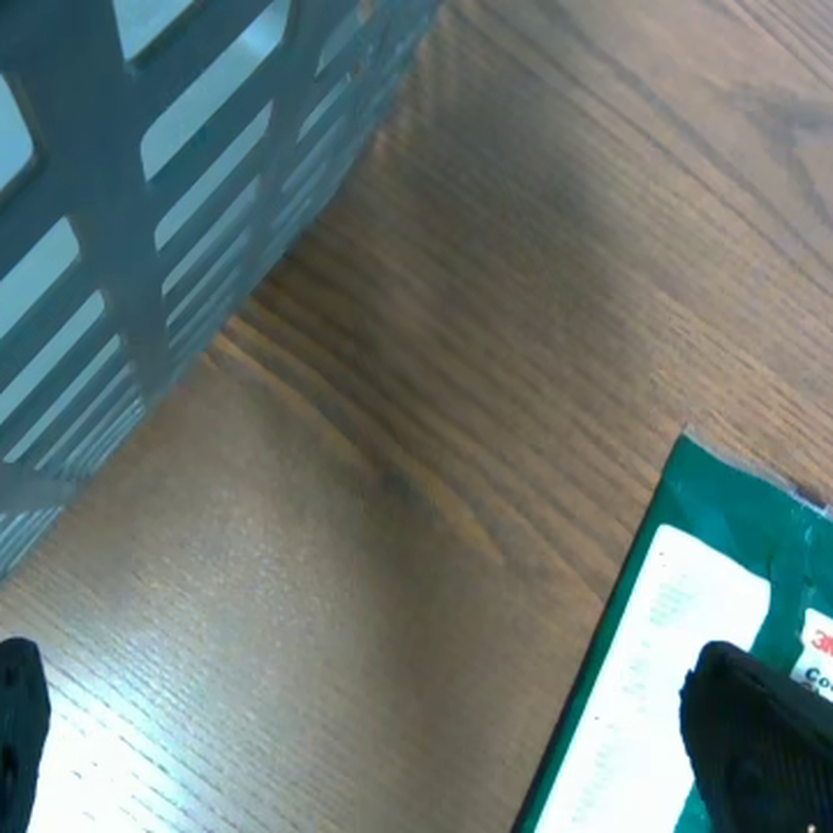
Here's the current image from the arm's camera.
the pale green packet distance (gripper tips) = 27 cm
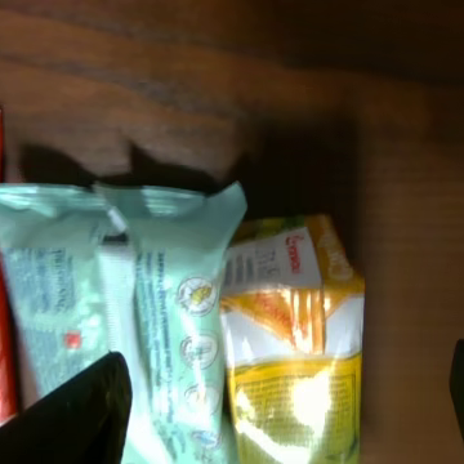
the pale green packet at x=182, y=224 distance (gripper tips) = 6 cm
